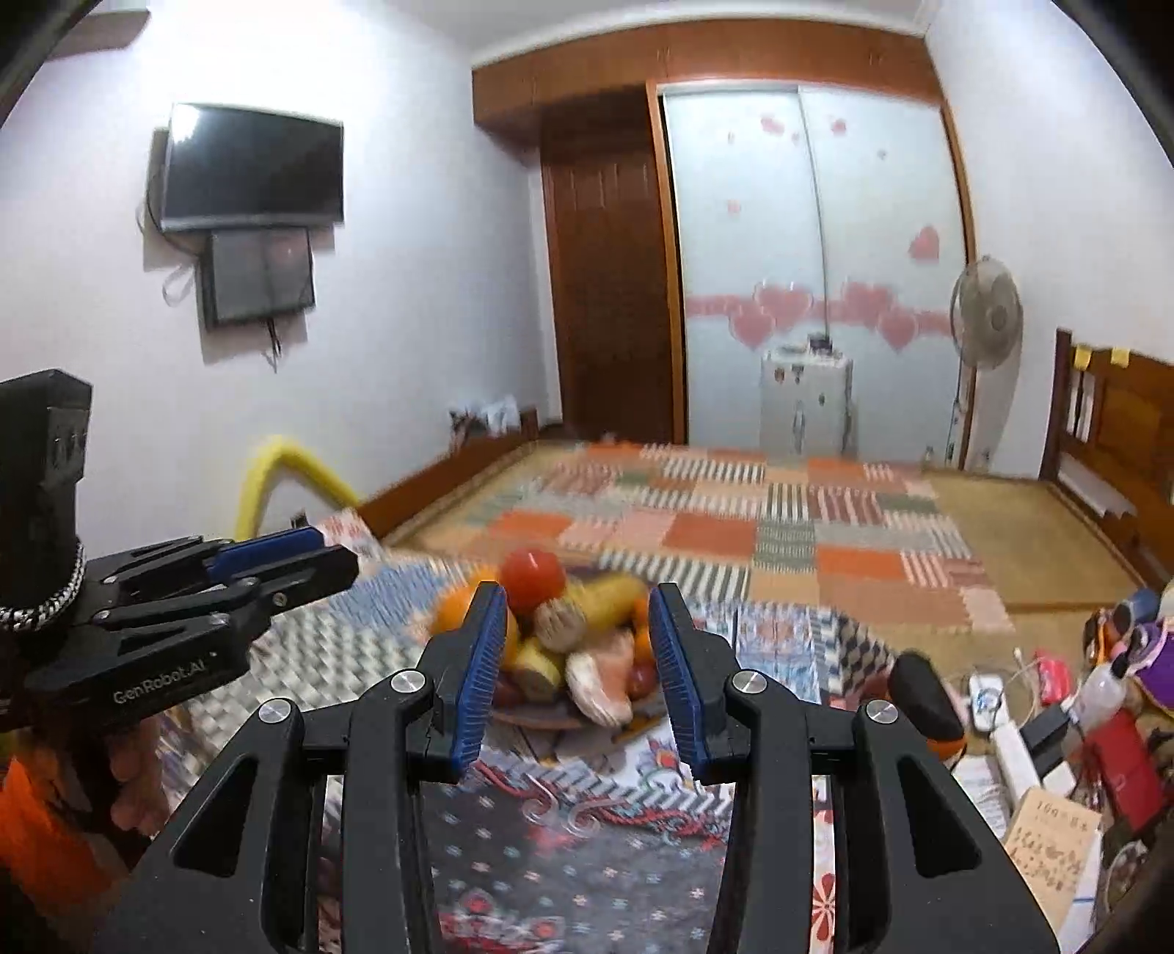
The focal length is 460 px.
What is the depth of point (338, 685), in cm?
30.3
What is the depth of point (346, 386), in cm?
151.2
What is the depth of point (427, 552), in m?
0.91
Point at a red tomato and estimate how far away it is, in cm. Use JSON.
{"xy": [532, 577], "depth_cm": 29.7}
